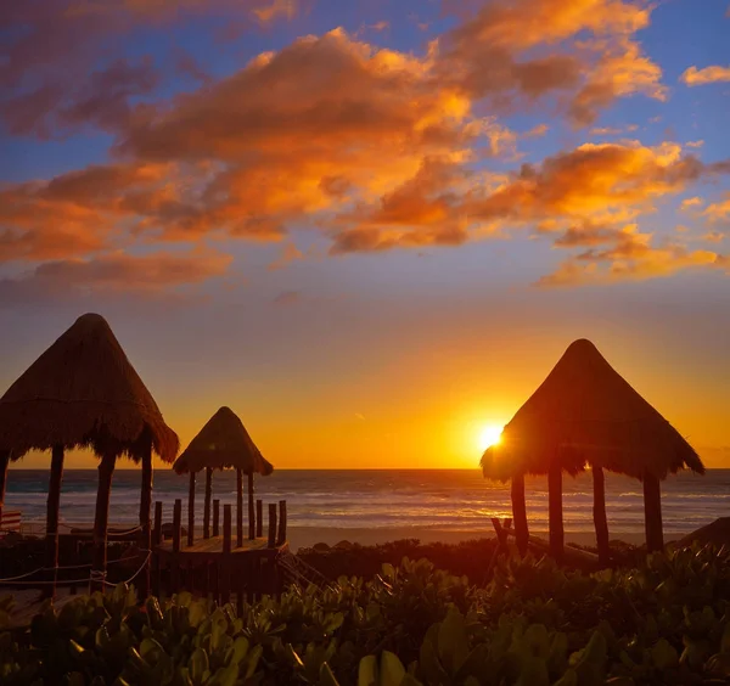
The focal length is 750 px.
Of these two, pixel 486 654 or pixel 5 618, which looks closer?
pixel 486 654

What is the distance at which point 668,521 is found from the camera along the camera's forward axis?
5556 centimetres

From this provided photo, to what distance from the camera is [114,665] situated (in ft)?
13.2

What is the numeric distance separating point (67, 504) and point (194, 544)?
55063 mm

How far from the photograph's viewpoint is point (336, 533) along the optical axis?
155 ft

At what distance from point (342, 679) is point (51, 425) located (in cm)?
1005

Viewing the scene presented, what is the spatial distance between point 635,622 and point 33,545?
23281 millimetres

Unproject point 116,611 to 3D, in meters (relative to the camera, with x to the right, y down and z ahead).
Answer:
(-1.56, 1.68, 4.70)

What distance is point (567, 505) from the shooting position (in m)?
67.7

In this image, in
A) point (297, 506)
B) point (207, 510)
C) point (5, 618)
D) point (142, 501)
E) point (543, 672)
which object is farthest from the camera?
point (297, 506)

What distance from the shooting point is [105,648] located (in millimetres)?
4023

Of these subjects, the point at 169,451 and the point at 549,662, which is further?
the point at 169,451

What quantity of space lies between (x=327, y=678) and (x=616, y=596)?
3.38m

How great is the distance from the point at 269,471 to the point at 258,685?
20.3m

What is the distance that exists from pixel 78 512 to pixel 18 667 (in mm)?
62995

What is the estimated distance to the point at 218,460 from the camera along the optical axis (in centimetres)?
2139

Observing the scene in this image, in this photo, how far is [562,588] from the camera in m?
5.73

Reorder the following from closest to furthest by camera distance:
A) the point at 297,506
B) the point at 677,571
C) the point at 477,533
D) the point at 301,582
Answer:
the point at 677,571 → the point at 301,582 → the point at 477,533 → the point at 297,506

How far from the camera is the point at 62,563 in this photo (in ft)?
68.8

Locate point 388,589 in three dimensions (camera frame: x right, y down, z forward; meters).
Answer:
(0.17, 1.81, 5.50)

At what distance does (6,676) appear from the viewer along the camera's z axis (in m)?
3.65

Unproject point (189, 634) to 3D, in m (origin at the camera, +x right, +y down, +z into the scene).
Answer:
(-1.02, 1.69, 4.36)
